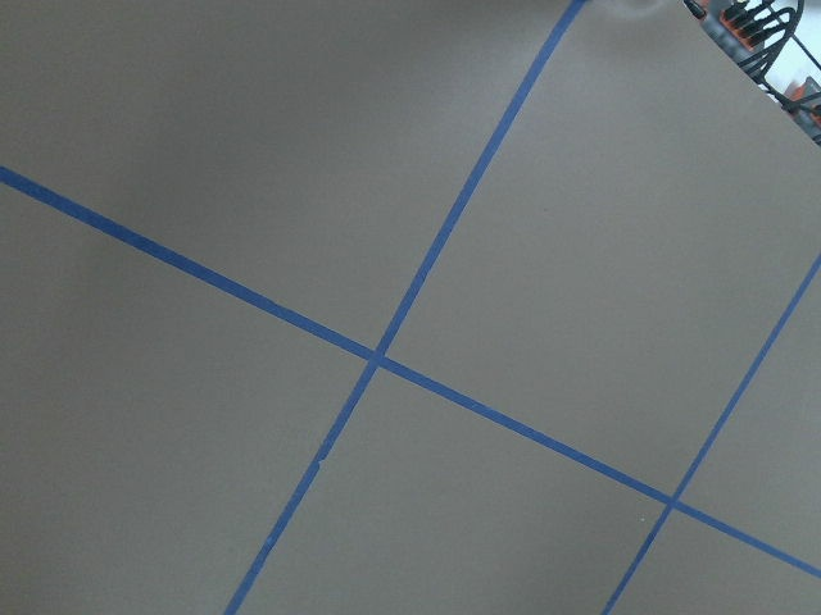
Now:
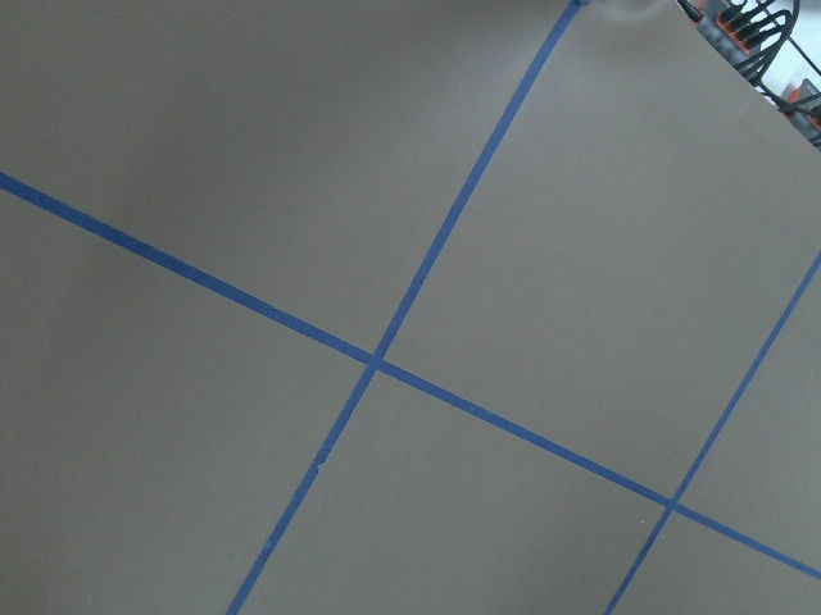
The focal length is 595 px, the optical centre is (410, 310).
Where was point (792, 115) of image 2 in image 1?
[795, 113]
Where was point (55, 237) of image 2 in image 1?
[56, 232]
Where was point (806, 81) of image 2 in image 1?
[809, 79]
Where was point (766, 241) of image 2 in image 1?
[768, 239]
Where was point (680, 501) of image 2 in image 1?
[680, 499]
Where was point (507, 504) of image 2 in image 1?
[507, 501]
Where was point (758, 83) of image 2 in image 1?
[762, 81]
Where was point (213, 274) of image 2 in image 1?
[215, 270]
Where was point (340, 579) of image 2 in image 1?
[340, 576]
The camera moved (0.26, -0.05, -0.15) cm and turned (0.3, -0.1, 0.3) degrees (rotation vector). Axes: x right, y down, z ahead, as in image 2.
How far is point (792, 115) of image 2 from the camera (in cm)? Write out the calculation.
Same point in image 1: (795, 113)
Lens distortion: small
Without the rotation = (795, 113) rotated by (-0.3, 0.1, -0.3) degrees = (795, 114)
Disparity in x = 795 - 792 = 3 px, too small to triangulate
Depth by eye ~ 70.3 cm
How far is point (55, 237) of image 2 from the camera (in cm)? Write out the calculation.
Same point in image 1: (56, 232)
Lens distortion: small
Without the rotation = (56, 232) rotated by (-0.3, 0.1, -0.3) degrees = (57, 237)
Disparity in x = 57 - 55 = 2 px, too small to triangulate
Depth by eye ~ 41.8 cm
